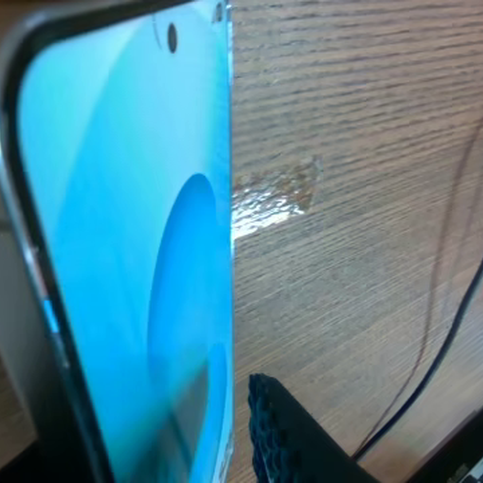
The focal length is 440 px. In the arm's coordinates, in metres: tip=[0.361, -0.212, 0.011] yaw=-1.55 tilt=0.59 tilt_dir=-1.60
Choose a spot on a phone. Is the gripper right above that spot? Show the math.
Phone: at (70, 99)
Where the gripper would land: (188, 394)
Gap right in the picture ≈ -0.019 m
Gap up in the picture ≈ 0.064 m
Picture right, in the arm's axes = (cos(yaw), sin(yaw)) = (cos(-1.55), sin(-1.55)) = (0.021, -1.000)
Picture up, in the arm's axes = (-sin(yaw), cos(yaw)) = (1.000, 0.021)
Move = gap right * picture right + gap up * picture up = -0.019 * (0.021, -1.000) + 0.064 * (1.000, 0.021) = (0.064, 0.020) m
Target = tip + move = (0.361, -0.212) + (0.064, 0.020) = (0.425, -0.192) m
Length of the move = sqrt(0.064^2 + 0.020^2) = 0.067 m
Lined up (within 0.02 m)? 0.067 >= 0.02, so no
